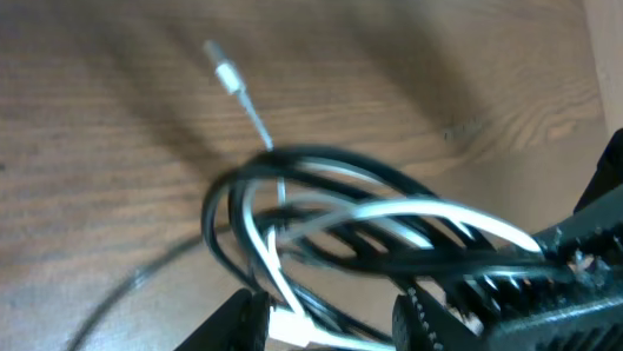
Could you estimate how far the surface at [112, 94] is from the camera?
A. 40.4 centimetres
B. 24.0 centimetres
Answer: B
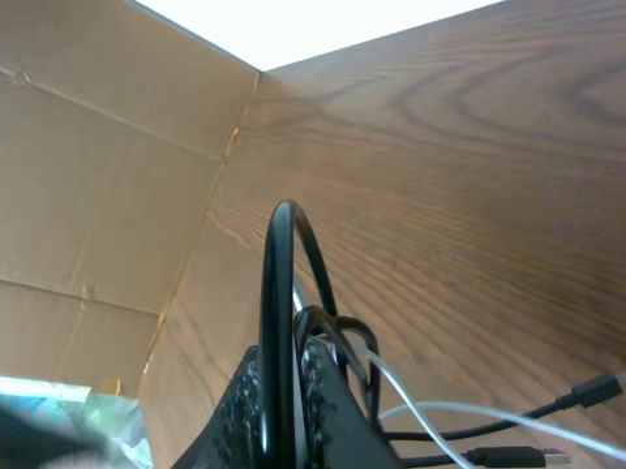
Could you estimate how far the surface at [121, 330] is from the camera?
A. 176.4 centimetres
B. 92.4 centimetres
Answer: B
